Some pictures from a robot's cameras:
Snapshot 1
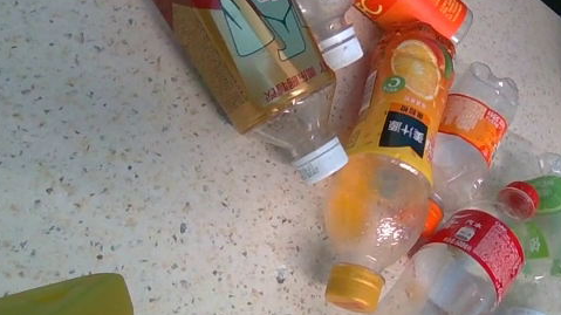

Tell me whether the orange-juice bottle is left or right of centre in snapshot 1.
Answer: right
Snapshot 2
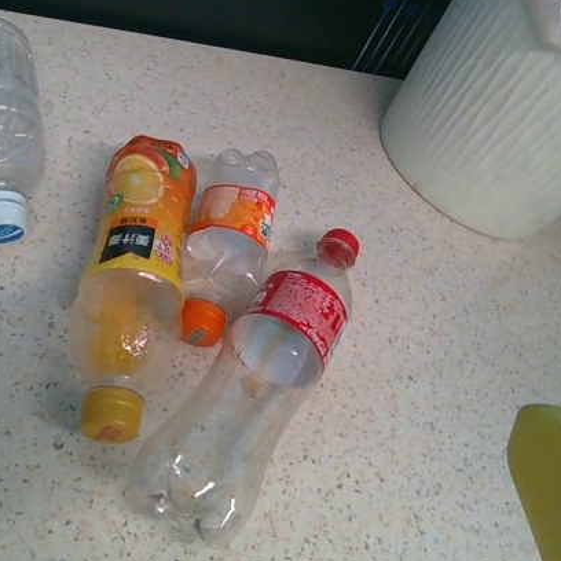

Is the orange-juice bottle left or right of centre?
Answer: left
